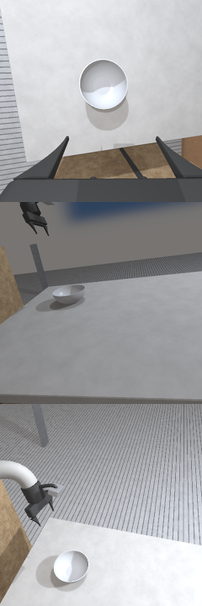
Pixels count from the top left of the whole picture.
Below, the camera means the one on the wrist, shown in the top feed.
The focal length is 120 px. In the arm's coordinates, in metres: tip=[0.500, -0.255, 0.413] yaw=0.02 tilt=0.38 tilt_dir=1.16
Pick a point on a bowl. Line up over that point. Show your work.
Bowl: pixel (103, 84)
Going straight down, the gripper lands at: (93, 107)
Error right in the picture ≈ 0.040 m
Error up in the picture ≈ 0.092 m
Picture right, in the arm's axes = (cos(yaw), sin(yaw)) = (cos(0.02), sin(0.02)) = (1.000, 0.020)
Picture up, in the arm's axes = (-sin(yaw), cos(yaw)) = (-0.020, 1.000)
Move = error right × picture right + error up × picture up = 0.040 × (1.000, 0.020) + 0.092 × (-0.020, 1.000) = (0.038, 0.093) m
Goal = tip + move = (0.500, -0.255) + (0.038, 0.093) = (0.538, -0.162) m
Length of the move = √(0.038² + 0.093²) = 0.100 m
Lined up to begin with (within 0.02 m)? 0.100 ≥ 0.02, so no
